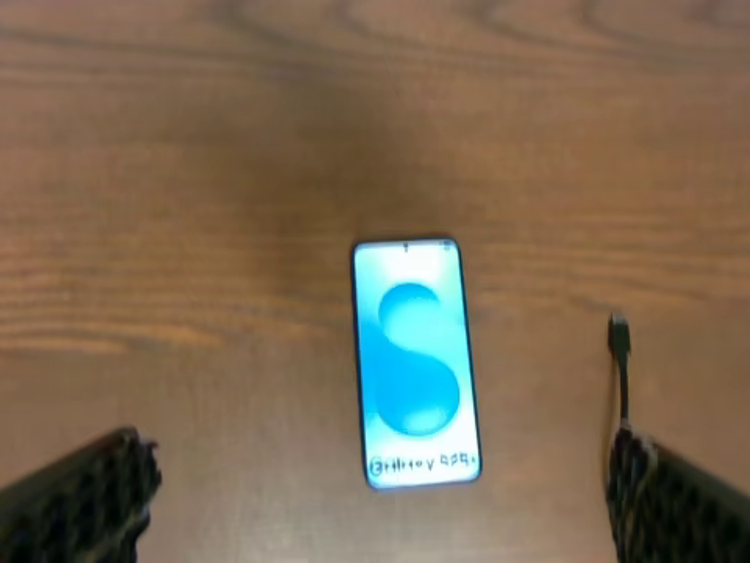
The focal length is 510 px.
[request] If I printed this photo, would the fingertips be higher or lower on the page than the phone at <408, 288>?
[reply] lower
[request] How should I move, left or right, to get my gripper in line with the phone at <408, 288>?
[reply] right
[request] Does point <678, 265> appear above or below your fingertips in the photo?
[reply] above
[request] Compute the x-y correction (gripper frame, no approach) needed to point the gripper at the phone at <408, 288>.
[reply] right: 1.4 centimetres, down: 8.2 centimetres
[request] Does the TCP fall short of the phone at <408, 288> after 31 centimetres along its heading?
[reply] no
